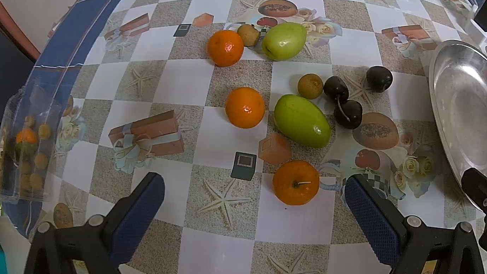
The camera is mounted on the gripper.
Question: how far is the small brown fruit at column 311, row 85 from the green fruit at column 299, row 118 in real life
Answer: 0.042m

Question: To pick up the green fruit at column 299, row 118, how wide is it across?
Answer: 0.035m

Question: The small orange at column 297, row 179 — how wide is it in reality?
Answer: 0.037m

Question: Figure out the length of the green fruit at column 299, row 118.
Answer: 0.053m

